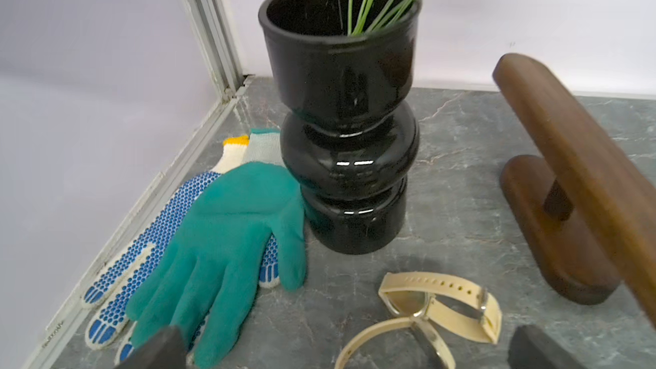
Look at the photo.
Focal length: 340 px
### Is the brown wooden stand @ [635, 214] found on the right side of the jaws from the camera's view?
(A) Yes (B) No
(A)

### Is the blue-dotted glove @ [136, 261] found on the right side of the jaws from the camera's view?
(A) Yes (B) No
(B)

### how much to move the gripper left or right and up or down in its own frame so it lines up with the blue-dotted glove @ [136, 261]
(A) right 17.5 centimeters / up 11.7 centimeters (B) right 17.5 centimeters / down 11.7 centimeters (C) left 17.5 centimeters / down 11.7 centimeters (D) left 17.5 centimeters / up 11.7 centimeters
(C)

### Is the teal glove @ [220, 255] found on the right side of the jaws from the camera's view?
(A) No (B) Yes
(A)

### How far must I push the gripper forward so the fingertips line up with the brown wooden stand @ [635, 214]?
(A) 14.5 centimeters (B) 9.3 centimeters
(B)

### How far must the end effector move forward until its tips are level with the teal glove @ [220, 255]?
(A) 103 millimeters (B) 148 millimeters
(B)

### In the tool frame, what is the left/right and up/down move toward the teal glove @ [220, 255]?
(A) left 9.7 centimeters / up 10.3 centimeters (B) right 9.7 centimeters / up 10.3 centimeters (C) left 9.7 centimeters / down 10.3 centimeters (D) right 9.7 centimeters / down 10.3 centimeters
(C)

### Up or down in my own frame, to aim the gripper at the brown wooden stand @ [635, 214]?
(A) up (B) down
(B)

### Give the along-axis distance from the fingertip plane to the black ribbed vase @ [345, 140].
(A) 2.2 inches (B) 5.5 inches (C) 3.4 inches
(B)

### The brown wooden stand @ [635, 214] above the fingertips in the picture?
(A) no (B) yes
(B)

